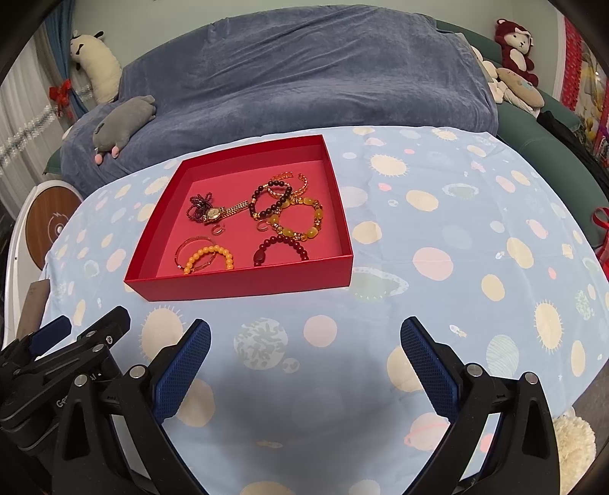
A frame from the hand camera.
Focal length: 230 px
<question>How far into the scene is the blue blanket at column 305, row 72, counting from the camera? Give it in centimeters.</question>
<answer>Approximately 88.9 cm.</answer>
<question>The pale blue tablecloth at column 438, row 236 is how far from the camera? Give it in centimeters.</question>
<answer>Approximately 25.3 cm.</answer>
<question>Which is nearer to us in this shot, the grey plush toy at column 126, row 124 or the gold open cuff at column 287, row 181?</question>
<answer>The gold open cuff.</answer>
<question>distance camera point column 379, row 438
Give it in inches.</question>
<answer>Approximately 5.5 in.</answer>
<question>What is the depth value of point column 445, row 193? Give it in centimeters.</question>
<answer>Approximately 29.9 cm.</answer>
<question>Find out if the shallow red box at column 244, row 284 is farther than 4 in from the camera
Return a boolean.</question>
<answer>True</answer>
